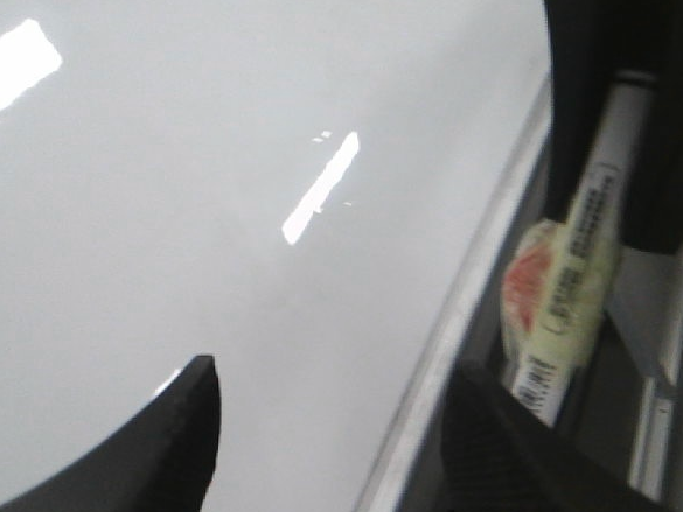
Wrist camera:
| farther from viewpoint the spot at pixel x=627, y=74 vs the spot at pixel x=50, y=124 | The spot at pixel x=50, y=124. |
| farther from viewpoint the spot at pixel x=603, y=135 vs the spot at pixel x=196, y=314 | The spot at pixel x=196, y=314. |
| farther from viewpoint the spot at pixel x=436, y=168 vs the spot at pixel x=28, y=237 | The spot at pixel x=436, y=168. |
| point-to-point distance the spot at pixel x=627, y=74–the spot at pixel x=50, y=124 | 275 mm. |
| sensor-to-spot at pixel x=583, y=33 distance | 138 mm. |
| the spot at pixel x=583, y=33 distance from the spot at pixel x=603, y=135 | 26 mm. |
